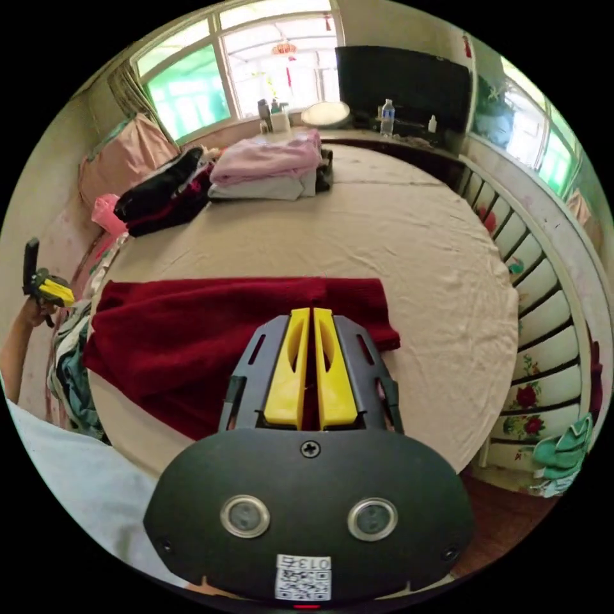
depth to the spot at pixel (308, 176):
15 inches
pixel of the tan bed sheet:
(397, 236)
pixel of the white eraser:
white eraser not visible
